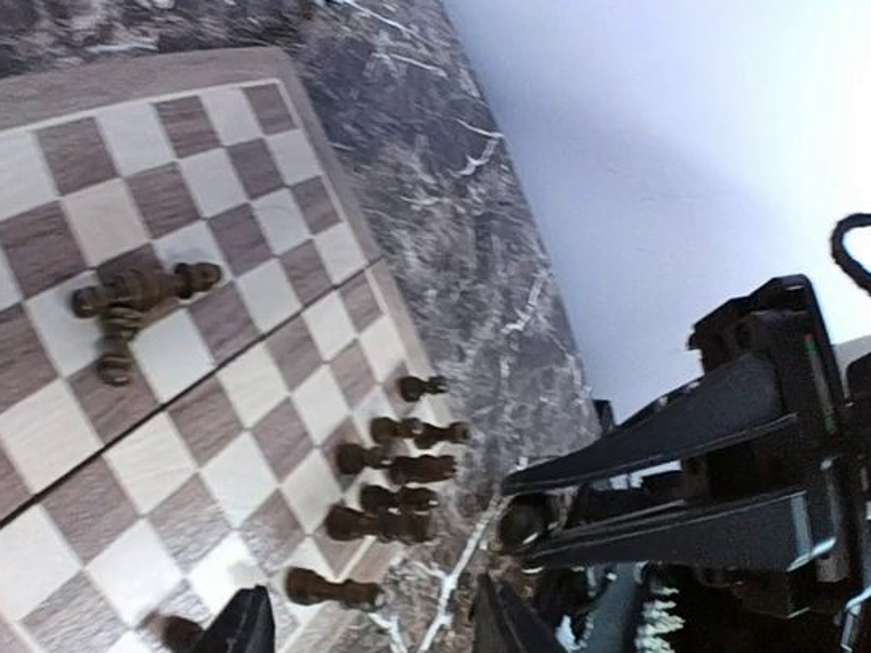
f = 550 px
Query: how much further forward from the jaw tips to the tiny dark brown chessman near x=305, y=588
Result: Something like 90 mm.
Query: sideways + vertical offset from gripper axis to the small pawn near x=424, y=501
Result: The sideways and vertical offset from the gripper's axis to the small pawn near x=424, y=501 is 27 mm to the right and 95 mm down.
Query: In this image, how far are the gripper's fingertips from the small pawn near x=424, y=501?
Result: I estimate 165 mm.
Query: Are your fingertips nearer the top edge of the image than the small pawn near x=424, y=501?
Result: No.
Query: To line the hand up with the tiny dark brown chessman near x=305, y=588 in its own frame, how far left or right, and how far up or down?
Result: Aligning the claw with the tiny dark brown chessman near x=305, y=588 in the gripper's own frame takes 27 mm to the left and 109 mm down.
